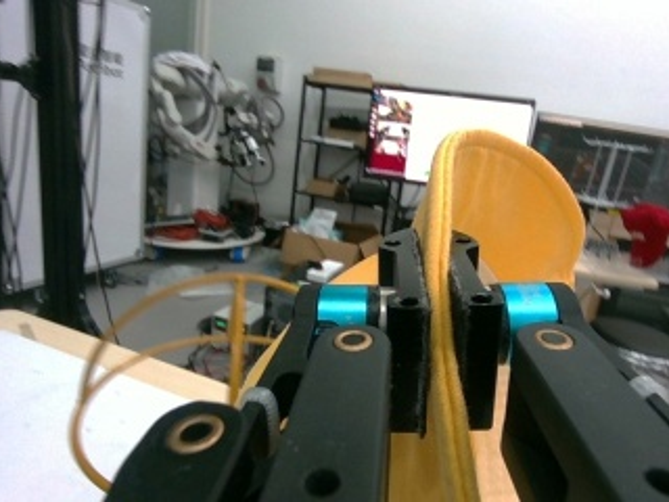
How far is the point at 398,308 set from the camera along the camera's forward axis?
3.07 inches

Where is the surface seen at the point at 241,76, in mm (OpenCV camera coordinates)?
(-701, -1330, 3528)

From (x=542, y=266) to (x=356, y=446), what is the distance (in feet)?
0.580

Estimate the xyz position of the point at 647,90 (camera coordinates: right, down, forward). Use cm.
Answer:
(182.5, -93.8, 248.2)

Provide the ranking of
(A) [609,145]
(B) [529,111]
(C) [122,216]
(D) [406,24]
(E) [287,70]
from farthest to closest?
(E) [287,70], (D) [406,24], (C) [122,216], (B) [529,111], (A) [609,145]

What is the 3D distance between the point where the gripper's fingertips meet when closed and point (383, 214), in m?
3.017

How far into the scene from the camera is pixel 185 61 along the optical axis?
110.58 inches

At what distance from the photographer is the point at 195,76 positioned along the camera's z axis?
2872 millimetres

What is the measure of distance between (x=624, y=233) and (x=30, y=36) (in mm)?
2064

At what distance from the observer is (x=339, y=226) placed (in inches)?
116.93

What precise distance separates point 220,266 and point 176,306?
0.627 meters

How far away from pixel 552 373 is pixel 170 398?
1.873 ft

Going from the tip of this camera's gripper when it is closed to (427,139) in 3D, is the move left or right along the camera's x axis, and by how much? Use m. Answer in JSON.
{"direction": "right", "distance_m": 0.338}

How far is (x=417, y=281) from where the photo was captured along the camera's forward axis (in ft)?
0.282

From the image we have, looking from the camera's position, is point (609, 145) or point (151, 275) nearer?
point (609, 145)

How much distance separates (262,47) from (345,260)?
5.982ft

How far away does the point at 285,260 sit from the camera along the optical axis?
2.877 meters

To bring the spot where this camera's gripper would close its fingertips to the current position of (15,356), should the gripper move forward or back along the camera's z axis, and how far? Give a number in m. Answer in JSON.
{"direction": "forward", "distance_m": 0.505}

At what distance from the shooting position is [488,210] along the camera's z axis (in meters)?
0.194

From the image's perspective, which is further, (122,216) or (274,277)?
(274,277)

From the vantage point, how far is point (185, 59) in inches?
110.62

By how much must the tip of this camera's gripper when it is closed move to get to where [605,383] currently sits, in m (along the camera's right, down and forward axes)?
(0.016, 0.011, -0.055)

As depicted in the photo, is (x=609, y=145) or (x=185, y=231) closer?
(x=609, y=145)

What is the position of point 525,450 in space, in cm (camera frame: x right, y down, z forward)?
(2.9, 3.1, 6.7)

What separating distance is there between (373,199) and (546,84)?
1.313m

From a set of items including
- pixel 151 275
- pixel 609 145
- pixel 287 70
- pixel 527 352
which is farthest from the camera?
pixel 287 70

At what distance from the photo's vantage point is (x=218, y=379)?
5.815 ft
